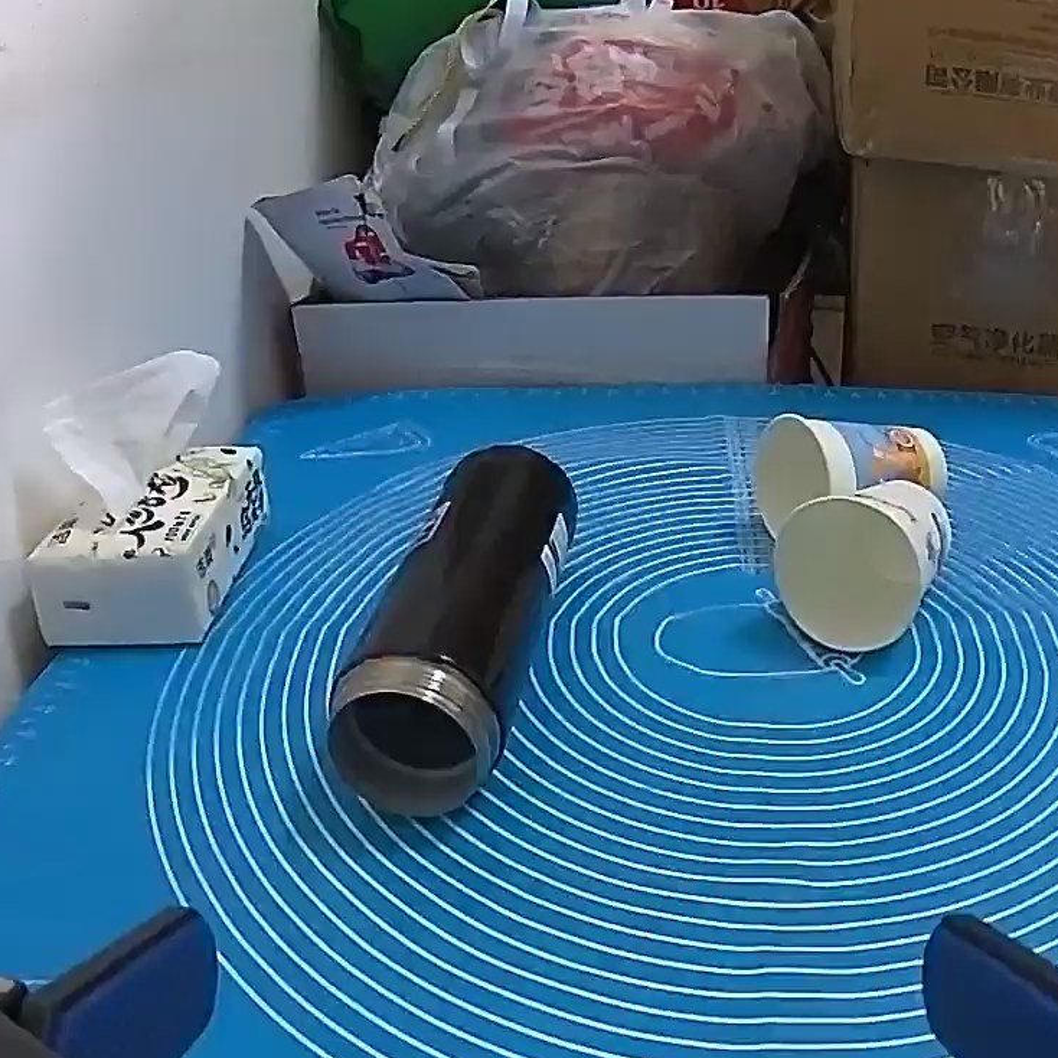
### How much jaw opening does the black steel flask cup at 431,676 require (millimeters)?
Probably around 60 mm.

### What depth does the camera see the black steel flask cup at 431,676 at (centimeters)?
The camera is 36.1 cm from the black steel flask cup at 431,676.

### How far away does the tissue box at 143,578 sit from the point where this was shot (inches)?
That's 18.6 in.

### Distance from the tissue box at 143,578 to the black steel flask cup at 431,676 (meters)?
It's about 0.196 m.

